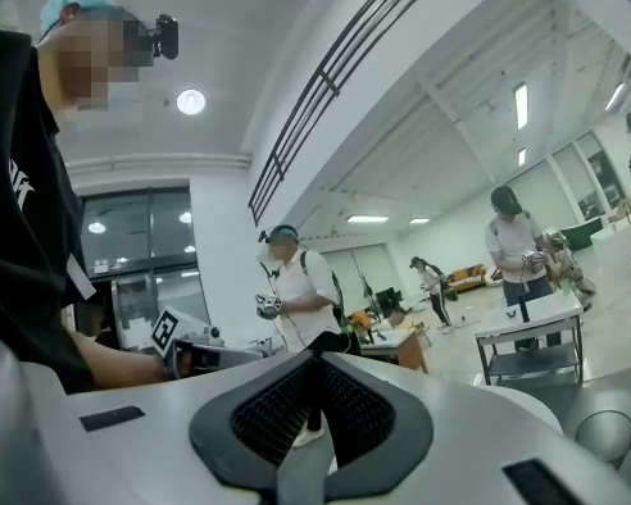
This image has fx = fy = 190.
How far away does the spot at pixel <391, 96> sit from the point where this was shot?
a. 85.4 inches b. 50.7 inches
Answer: b
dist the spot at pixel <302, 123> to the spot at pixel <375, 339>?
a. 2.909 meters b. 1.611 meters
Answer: a
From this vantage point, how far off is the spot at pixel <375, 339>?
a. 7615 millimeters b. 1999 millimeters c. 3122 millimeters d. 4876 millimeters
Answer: b
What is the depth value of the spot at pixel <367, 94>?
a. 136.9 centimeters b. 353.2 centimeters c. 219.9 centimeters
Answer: a
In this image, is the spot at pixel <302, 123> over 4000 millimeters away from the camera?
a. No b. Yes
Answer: a
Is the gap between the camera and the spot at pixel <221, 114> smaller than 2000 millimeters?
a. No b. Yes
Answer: a
